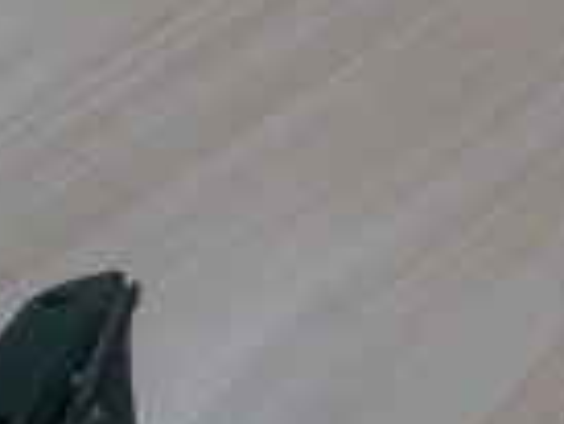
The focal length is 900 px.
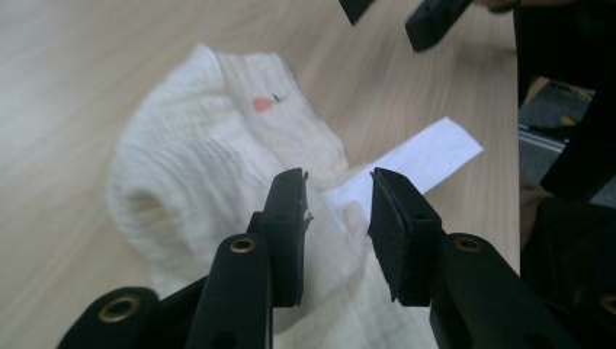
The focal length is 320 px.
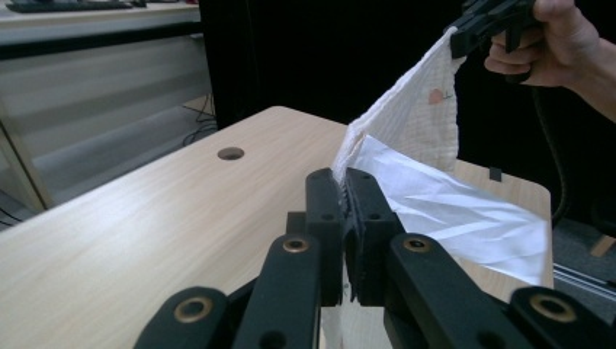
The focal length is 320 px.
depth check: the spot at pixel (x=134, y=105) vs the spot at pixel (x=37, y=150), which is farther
The spot at pixel (x=134, y=105).
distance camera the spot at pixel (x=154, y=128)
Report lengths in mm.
About 2021 mm.
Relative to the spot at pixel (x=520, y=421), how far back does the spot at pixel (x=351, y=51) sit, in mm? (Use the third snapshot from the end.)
Just about 63 mm.
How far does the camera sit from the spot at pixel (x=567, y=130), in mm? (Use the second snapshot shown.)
It's 1300 mm away.
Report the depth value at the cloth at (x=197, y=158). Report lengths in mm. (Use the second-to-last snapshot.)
The camera is 158 mm from the cloth at (x=197, y=158).
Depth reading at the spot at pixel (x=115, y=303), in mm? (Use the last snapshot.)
Close to 322 mm.
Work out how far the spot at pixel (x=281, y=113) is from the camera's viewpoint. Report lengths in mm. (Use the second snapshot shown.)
229 mm from the camera.
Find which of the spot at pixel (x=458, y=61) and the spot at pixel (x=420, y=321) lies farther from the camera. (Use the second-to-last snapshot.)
The farther one is the spot at pixel (x=458, y=61).
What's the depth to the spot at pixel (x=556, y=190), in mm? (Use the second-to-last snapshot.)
Close to 421 mm.
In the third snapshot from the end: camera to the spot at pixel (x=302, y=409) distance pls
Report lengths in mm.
The depth is 165 mm.
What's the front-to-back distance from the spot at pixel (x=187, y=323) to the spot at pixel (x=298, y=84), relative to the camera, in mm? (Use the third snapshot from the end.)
48 mm behind.
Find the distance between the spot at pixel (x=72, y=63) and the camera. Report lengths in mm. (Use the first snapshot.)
I'd say 215 mm.
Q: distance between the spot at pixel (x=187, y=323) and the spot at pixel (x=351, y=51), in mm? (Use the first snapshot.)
My estimate is 94 mm.
